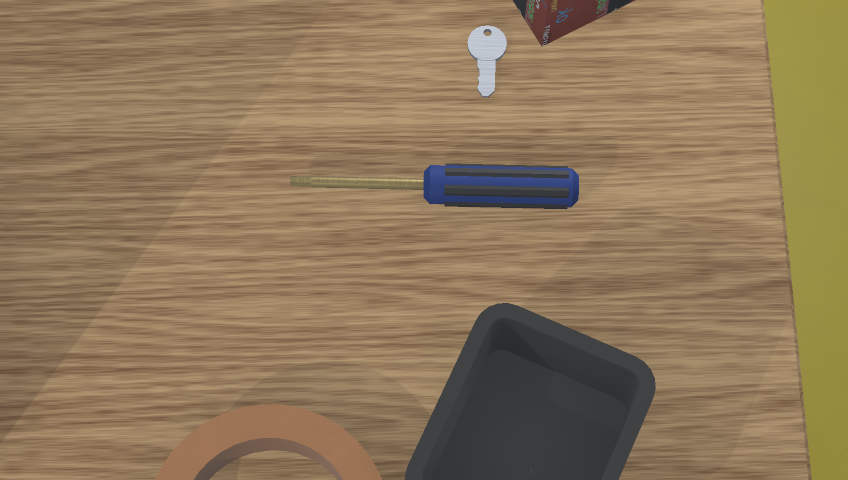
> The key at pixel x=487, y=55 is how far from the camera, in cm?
About 86.1cm from the camera.
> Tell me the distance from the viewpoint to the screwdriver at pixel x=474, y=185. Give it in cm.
Looks like 82.0cm.
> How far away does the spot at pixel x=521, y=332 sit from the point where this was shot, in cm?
I'd say 77.4cm.
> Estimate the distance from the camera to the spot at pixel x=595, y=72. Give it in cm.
86.0cm, roughly.
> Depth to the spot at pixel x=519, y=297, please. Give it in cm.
That's 82.1cm.
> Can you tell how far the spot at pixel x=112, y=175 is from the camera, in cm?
Approximately 84.3cm.
